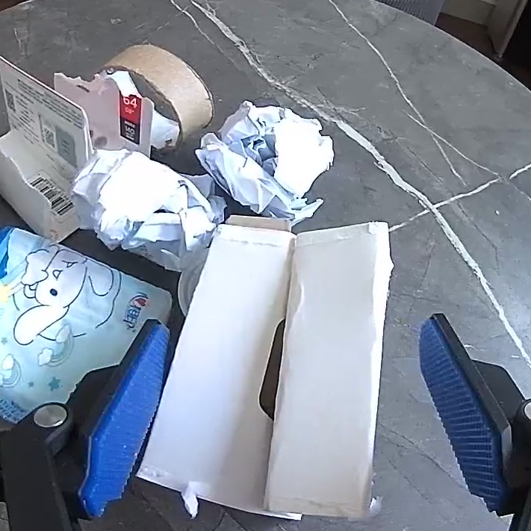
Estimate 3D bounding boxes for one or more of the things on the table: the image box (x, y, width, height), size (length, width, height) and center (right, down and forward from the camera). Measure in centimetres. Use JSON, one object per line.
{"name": "crumpled white paper", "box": [72, 150, 154, 120], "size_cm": [4.8, 3.0, 4.4], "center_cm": [-4.0, -0.9, 15.2]}

